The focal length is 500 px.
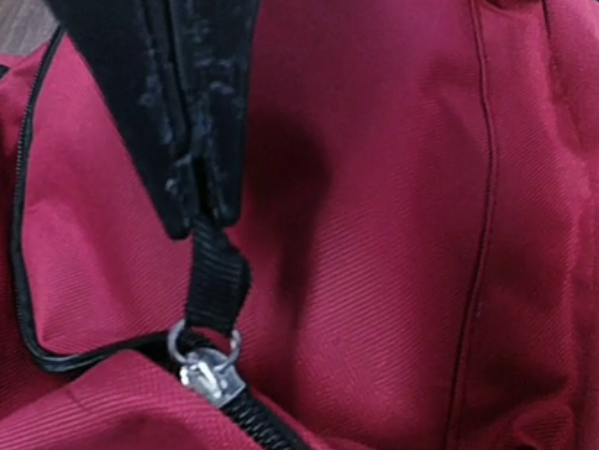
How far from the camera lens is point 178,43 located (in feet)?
0.20

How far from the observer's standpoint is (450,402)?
0.12m

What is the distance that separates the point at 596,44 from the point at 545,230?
0.07 meters

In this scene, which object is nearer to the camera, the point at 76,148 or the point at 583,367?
the point at 583,367

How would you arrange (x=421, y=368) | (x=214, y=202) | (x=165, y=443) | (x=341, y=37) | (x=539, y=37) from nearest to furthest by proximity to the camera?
(x=214, y=202)
(x=165, y=443)
(x=421, y=368)
(x=341, y=37)
(x=539, y=37)

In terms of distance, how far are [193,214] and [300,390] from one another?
5.9 cm

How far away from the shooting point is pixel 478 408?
0.13 m

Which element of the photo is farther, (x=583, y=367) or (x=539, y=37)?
(x=539, y=37)

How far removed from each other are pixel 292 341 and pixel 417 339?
0.03 m

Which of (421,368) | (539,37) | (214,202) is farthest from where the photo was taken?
(539,37)

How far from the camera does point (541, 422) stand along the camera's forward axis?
0.12m

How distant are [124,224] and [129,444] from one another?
0.215ft

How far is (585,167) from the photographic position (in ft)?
0.49

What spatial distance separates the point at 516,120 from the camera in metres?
0.16

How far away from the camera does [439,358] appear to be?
125mm

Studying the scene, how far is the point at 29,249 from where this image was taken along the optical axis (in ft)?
0.48

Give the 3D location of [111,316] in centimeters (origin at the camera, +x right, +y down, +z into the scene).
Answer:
(-5.4, 2.6, 13.5)

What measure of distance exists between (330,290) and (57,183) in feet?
0.32

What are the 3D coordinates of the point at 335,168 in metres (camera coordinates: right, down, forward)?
(0.009, -0.015, 0.130)

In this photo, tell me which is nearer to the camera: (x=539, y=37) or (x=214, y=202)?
(x=214, y=202)

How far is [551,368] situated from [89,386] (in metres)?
0.12

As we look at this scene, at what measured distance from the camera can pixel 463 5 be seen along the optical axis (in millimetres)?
181

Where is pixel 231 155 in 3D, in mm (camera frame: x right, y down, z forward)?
(-10, -10, 73)
